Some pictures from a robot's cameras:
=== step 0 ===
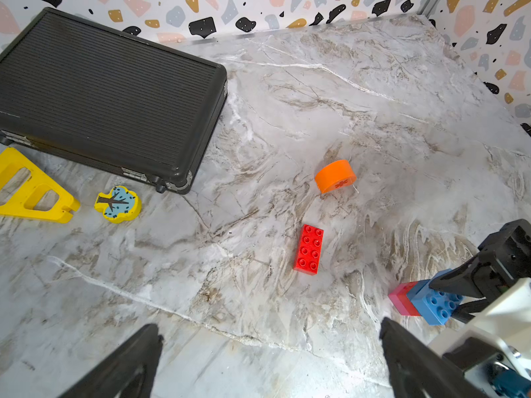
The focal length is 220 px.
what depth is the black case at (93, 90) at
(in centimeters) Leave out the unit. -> 32.9
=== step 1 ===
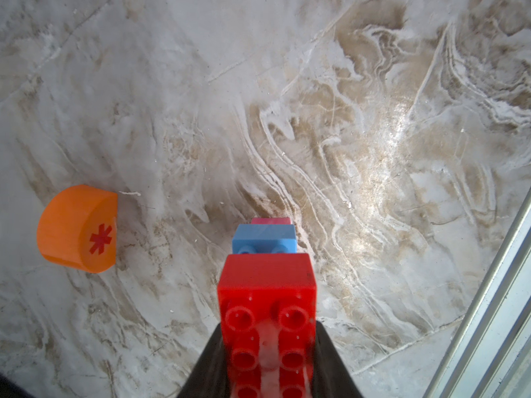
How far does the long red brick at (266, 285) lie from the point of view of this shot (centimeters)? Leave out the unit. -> 6.9
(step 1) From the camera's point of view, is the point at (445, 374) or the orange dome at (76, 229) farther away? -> point at (445, 374)
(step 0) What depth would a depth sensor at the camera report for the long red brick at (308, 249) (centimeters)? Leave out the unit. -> 32.2
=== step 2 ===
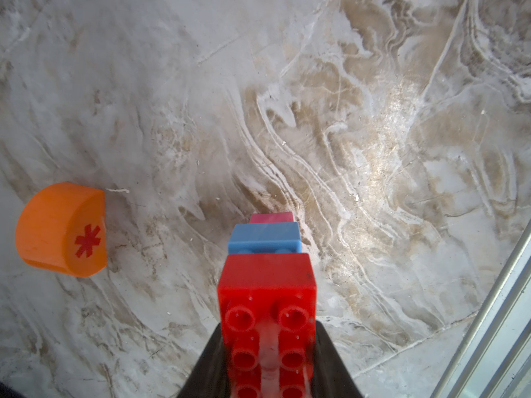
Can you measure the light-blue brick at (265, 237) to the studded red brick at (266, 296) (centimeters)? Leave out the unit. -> 3.2
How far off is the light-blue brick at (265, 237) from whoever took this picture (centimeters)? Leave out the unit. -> 9.8
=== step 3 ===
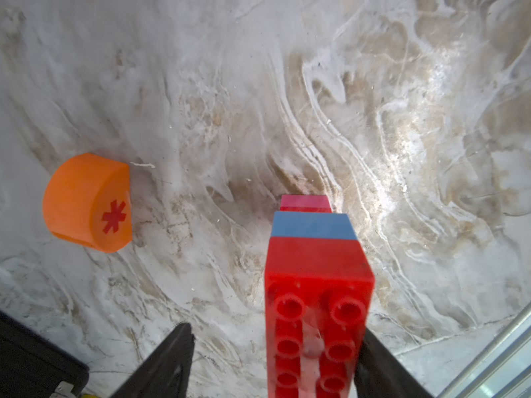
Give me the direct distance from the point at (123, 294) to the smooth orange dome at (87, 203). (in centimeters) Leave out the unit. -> 11.9
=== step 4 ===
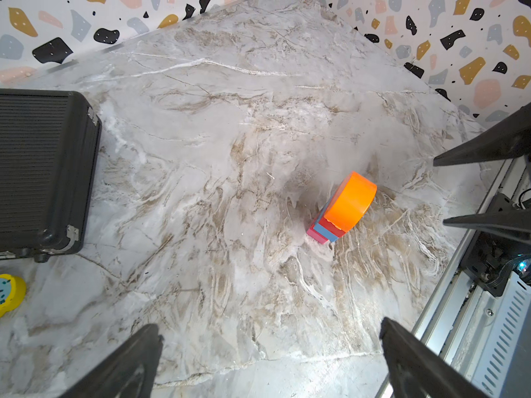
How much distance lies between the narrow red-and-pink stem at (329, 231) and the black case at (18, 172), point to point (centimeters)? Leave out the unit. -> 37.3
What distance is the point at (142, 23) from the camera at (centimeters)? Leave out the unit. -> 51.0
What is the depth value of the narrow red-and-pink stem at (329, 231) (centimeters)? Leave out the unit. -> 27.2
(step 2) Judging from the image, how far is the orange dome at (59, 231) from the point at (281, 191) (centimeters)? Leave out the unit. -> 14.8
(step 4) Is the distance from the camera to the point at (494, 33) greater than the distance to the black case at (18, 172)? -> Yep
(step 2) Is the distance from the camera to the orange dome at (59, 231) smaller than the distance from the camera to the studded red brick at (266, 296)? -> Nope
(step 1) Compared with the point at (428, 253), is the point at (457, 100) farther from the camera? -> Nope
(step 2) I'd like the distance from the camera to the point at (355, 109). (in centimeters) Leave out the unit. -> 14.8
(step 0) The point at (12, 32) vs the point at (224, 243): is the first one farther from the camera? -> Yep
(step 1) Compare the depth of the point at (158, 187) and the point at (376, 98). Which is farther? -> point at (158, 187)
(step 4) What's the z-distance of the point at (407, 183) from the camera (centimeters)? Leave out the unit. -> 42.4
